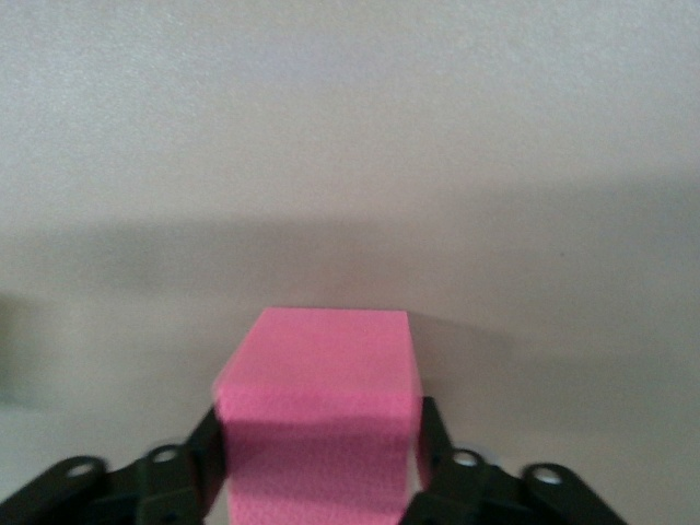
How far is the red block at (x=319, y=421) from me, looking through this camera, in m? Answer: Approximately 0.13 m.
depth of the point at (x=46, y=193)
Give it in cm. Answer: 17 cm, roughly.
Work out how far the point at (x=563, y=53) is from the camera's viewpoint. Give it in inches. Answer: Approximately 6 in.
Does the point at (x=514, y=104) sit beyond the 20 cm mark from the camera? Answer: No
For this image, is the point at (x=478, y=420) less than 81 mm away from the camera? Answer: No
